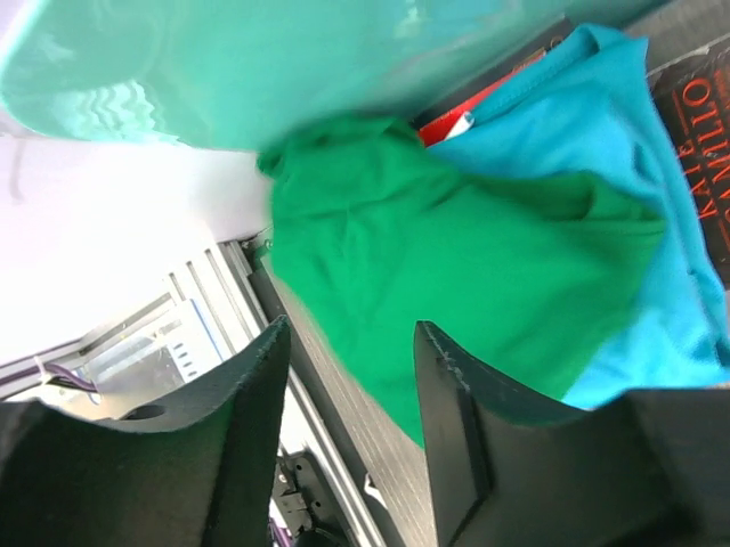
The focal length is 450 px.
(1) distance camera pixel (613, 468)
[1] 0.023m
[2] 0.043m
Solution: [2] 0.043m
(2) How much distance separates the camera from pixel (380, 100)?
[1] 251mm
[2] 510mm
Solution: [1] 251mm
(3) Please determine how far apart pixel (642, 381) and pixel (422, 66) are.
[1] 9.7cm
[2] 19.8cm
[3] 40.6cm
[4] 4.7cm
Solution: [2] 19.8cm
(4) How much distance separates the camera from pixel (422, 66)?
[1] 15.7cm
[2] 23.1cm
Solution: [2] 23.1cm
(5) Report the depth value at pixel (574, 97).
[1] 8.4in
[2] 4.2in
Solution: [1] 8.4in
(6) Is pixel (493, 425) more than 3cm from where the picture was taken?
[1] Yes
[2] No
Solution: [1] Yes
